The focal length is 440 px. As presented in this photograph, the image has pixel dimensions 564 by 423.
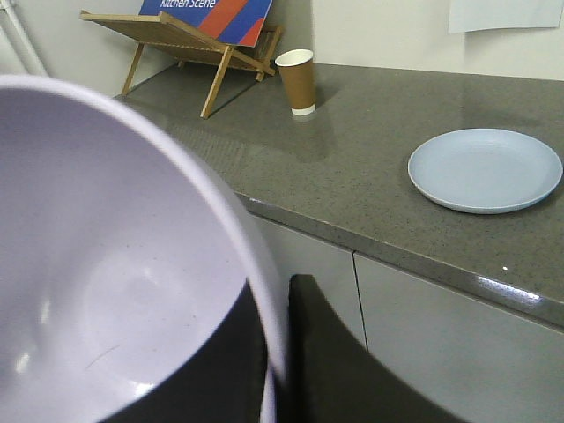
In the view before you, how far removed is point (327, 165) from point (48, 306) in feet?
2.40

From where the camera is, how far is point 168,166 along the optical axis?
138 millimetres

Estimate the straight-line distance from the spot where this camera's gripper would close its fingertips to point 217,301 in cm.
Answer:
3.9

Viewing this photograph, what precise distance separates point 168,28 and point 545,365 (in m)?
1.01

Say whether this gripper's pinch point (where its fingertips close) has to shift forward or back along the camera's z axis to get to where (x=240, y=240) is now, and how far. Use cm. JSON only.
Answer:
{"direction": "back", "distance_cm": 2.5}

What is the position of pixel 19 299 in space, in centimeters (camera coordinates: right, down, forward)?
(-9.3, 3.6, 15.5)

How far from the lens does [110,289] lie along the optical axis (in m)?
0.16

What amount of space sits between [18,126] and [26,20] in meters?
1.29

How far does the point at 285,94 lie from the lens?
1177mm

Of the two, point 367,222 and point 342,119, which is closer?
point 367,222

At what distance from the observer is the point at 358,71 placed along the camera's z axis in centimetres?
120.2

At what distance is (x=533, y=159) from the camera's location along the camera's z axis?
2.365 feet

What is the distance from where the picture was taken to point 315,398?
0.06 meters

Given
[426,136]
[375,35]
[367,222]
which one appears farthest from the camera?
[375,35]

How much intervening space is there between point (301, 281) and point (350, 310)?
2.574 feet

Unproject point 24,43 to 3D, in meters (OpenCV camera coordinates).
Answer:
(-0.690, -0.415, 1.169)

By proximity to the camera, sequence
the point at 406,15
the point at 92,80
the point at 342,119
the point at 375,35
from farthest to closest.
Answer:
the point at 92,80, the point at 375,35, the point at 406,15, the point at 342,119

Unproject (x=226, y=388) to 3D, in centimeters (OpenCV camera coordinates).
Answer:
(-0.8, 2.8, 6.5)

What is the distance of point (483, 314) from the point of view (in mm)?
626

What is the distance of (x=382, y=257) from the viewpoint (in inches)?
27.03

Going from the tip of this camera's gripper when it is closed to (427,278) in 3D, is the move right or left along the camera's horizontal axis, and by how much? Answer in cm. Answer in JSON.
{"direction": "right", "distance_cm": 22.1}

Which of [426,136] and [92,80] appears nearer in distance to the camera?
[426,136]

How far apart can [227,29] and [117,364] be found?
112.1 cm

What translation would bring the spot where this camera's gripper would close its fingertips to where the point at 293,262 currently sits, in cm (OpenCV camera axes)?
(2.3, 10.1, 75.9)

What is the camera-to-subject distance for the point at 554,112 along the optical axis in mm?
842

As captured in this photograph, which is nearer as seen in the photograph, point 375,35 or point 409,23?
point 409,23
